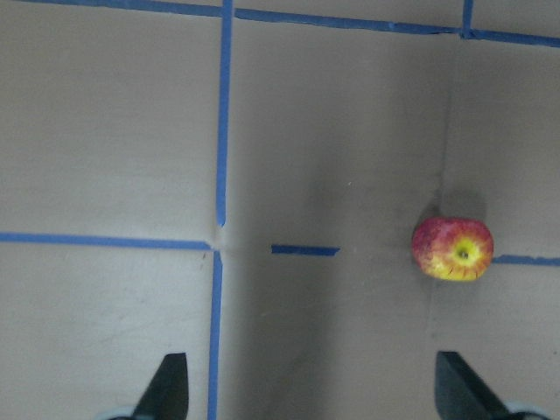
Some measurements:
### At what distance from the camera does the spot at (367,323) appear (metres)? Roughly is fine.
The spot at (367,323) sits about 0.45 m away.

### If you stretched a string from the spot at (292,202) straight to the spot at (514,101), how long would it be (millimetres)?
Somewhere around 257 mm.

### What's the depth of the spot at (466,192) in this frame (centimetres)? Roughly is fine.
I'd say 44 cm.

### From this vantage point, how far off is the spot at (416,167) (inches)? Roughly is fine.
It's about 17 in away.

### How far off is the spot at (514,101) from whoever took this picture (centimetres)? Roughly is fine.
Maybe 43 cm.

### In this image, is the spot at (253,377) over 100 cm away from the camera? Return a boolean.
false

